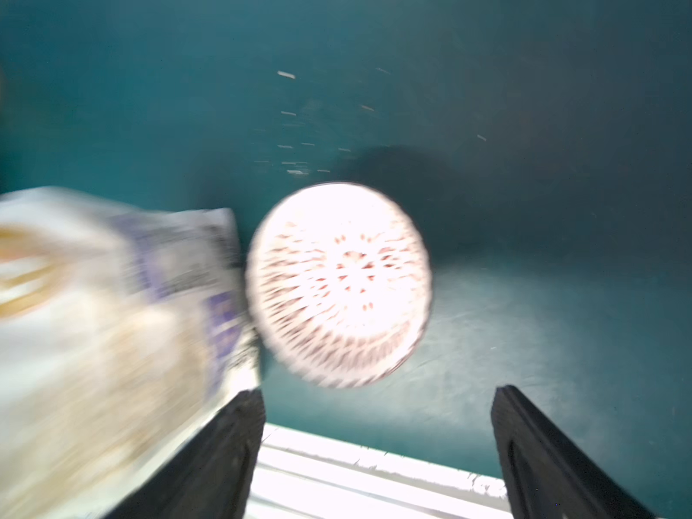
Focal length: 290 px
**Question:** Using depth, how far is the spot at [564, 320] from the spot at [517, 281]?
a: 22 mm b: 38 mm c: 12 mm
**Answer:** b

**Question:** dist the spot at [219, 23] to the spot at [261, 491]?
a: 392 mm b: 786 mm
**Answer:** a

**Question:** Could you estimate how far the spot at [517, 281] is from the camera?
a: 342 mm b: 599 mm c: 195 mm d: 1050 mm
**Answer:** c

**Question:** Which is at a greater distance from the camera, the spot at [219, 23] or the spot at [564, 320]?
a: the spot at [564, 320] b: the spot at [219, 23]
**Answer:** b

**Question:** How far would I have to move to get from the spot at [391, 398] to the spot at [162, 69] in a straight line?
a: 352 mm b: 78 mm c: 37 mm d: 166 mm
**Answer:** a

**Question:** How much deeper does the spot at [261, 491] sit in the image than the spot at [391, 398]?
a: 91 mm b: 59 mm c: 38 mm d: 142 mm
**Answer:** c

